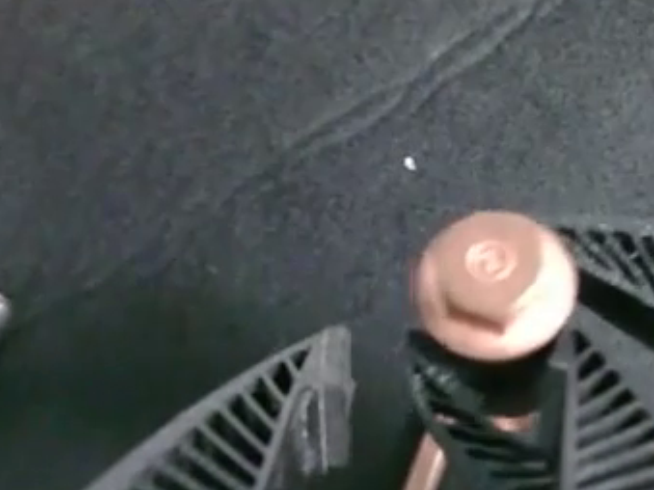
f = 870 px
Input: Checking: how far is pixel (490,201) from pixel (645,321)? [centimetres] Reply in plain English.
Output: A straight line from pixel (490,201) to pixel (645,321) would be 13.9 cm long.
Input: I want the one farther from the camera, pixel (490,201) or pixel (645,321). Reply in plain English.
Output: Of pixel (490,201) and pixel (645,321), the one with the larger depth is pixel (490,201).
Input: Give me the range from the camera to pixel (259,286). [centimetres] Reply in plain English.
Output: Relative to the camera, pixel (259,286) sits at a depth of 27.5 cm.
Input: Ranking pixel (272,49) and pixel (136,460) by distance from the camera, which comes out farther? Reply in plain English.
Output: Looking at pixel (272,49) and pixel (136,460), the one further back is pixel (272,49).
